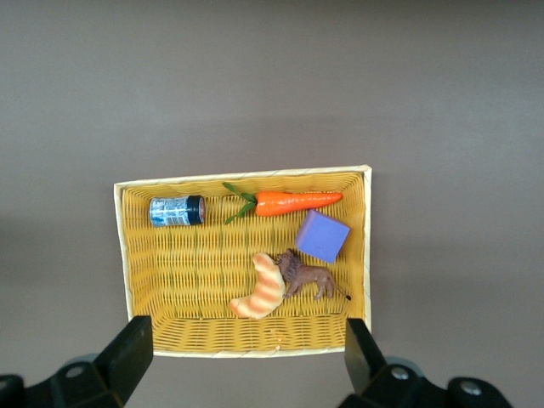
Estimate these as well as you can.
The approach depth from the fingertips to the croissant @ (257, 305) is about 36 cm.
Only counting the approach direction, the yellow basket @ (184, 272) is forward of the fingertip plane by 40 cm.
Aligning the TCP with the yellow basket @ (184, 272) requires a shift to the left.
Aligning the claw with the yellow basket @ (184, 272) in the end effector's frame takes 14 cm to the left and 10 cm down.
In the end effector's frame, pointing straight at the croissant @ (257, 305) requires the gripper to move down.
